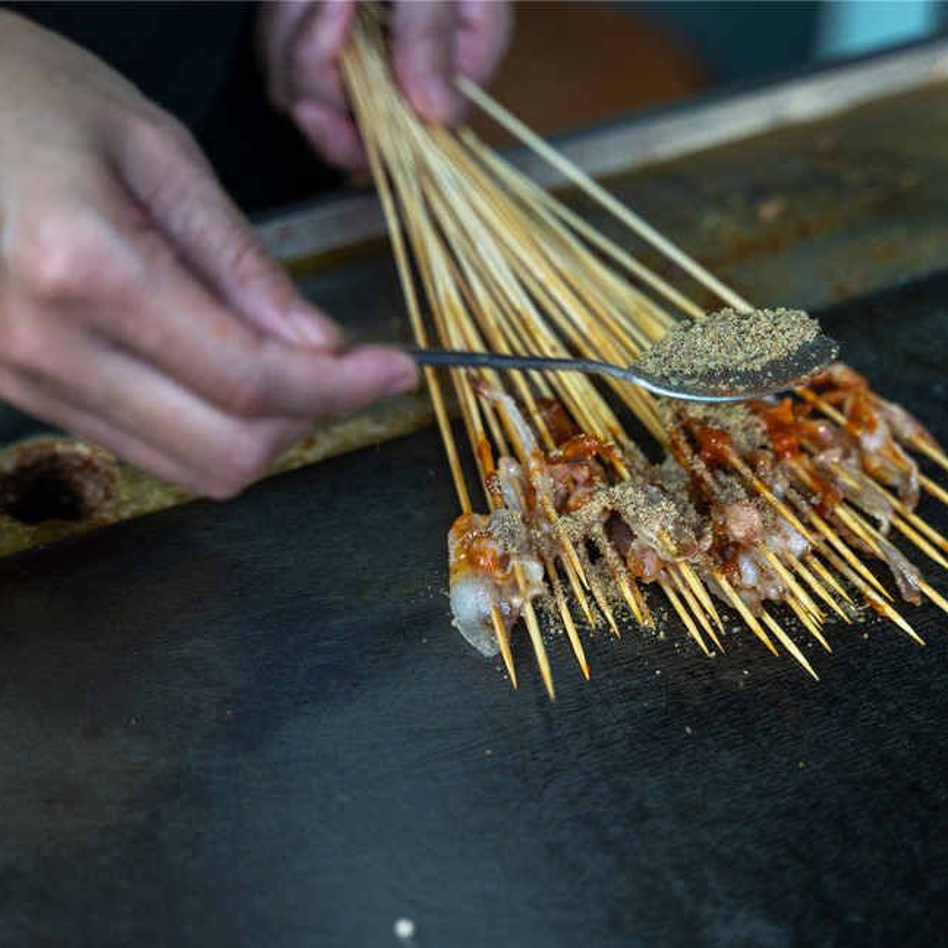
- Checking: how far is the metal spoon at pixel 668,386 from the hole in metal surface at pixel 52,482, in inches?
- 7.8 in.
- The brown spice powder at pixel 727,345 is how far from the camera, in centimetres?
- 43.3 cm.
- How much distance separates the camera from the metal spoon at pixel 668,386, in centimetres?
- 42.8 cm.
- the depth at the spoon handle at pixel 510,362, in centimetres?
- 40.8 cm.
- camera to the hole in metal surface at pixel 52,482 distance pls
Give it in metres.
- 0.472 m.
